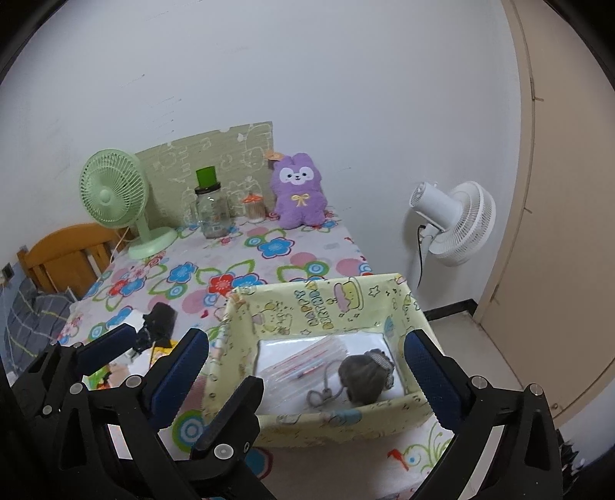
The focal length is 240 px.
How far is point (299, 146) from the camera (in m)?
0.633
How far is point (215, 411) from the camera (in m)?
0.141
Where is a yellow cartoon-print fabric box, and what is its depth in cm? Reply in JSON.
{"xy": [334, 300], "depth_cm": 26.7}
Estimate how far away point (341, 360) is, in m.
0.251
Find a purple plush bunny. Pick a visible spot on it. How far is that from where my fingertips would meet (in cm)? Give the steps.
Where the fingertips would meet: pixel (307, 329), depth ≈ 12.9 cm
Purple plush bunny: pixel (300, 192), depth ≈ 58.4 cm
Ahead = object depth − fingertip depth = 58.4 − 12.9 = 45.5 cm
Right of the fingertips ≈ -1.4 cm
Down from the fingertips ≈ -21.6 cm
Total distance = √(ahead² + right² + down²) = √(45.5² + (-1.4)² + (-21.6)²) = 50.4 cm
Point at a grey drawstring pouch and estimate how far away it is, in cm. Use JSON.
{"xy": [365, 375], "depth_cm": 21.2}
